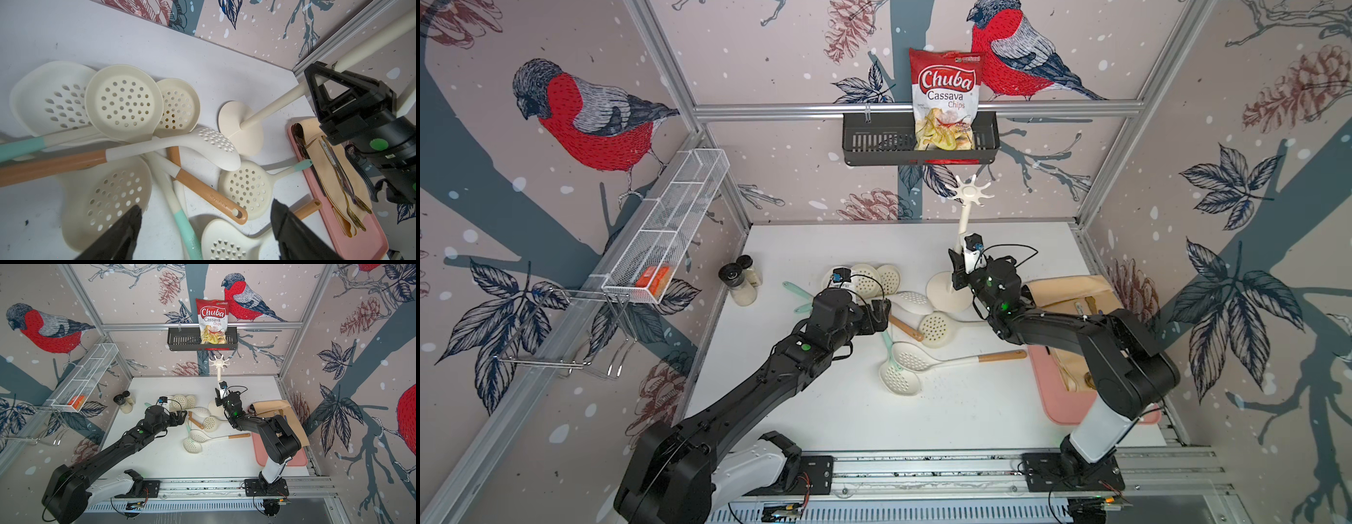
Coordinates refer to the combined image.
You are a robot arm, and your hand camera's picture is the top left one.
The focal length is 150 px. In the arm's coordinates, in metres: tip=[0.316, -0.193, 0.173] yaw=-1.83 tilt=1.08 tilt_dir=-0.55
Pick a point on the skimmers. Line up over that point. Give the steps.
Skimmers: at (123, 103)
Spot straight below the gripper: (157, 216)
Error right in the image ≈ -0.081 m
Error up in the image ≈ 0.136 m
Image right, in the arm's axes = (cos(yaw), sin(yaw)) = (cos(-1.83), sin(-1.83)) = (-0.256, -0.967)
Image up, in the arm's axes = (-sin(yaw), cos(yaw)) = (0.967, -0.256)
Move = error right * image right + error up * image up = -0.081 * (-0.256, -0.967) + 0.136 * (0.967, -0.256) = (0.152, 0.044) m
Target = tip + move = (0.316, -0.193) + (0.152, 0.044) = (0.468, -0.149) m
Length of the move = sqrt(0.152^2 + 0.044^2) = 0.158 m
Lined up to begin with (within 0.02 m)? 0.158 >= 0.02, so no
